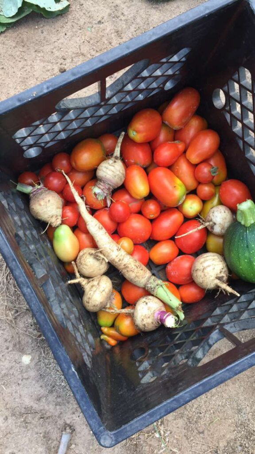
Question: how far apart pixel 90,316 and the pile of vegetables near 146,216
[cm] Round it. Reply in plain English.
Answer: That's roughly 15 cm.

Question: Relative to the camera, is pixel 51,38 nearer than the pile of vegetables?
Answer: No.

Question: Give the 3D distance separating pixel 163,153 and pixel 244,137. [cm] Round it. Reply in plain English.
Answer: approx 10 cm

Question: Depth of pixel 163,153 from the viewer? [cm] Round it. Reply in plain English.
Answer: The camera is 65 cm from pixel 163,153.

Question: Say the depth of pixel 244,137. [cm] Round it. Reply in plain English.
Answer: Looks like 64 cm.

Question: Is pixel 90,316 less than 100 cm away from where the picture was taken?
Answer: Yes.

